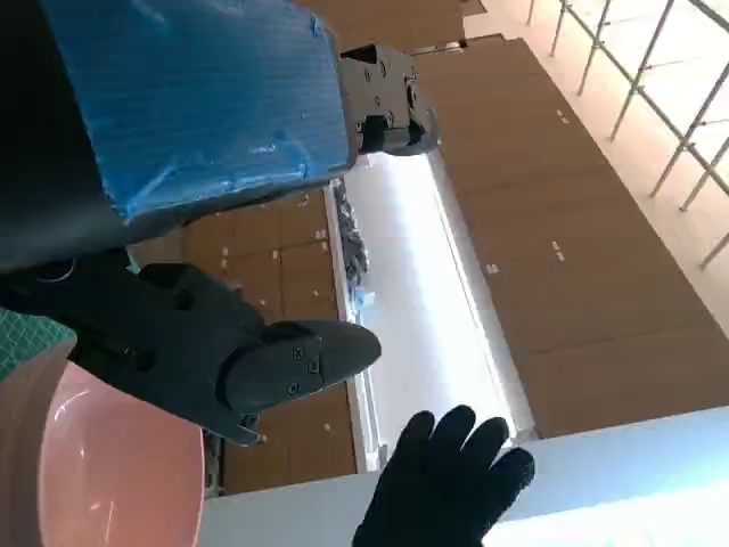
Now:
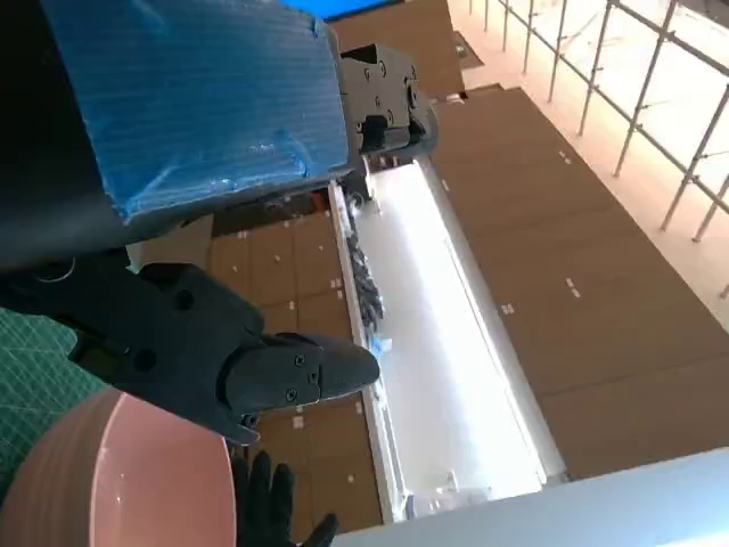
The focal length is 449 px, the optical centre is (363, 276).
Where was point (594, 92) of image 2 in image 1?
[598, 49]
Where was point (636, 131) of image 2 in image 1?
[636, 93]
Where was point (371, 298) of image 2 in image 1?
[356, 250]
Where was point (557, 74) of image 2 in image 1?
[562, 27]
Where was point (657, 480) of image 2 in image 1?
[623, 440]
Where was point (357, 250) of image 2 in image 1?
[343, 201]
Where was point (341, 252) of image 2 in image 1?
[327, 203]
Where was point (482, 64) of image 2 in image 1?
[485, 11]
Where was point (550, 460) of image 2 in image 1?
[521, 416]
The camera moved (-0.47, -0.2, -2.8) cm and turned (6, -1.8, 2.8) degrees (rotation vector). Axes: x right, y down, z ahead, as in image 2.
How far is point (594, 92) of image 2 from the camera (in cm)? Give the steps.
Same point in image 1: (598, 49)
Lens distortion: small
Corrected for the turn = (598, 49) rotated by (-6, 1.8, -2.8) degrees = (595, 91)
Shift in x = 595 - 594 = 1 px, too small to triangulate
Estimated depth ≈ 351.4 cm
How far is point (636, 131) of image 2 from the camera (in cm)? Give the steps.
Same point in image 1: (636, 93)
Lens distortion: small
Corrected for the turn = (636, 93) rotated by (-6, 1.8, -2.8) degrees = (637, 130)
Shift in x = 637 - 636 = 1 px, too small to triangulate
Estimated depth ≈ 318.2 cm
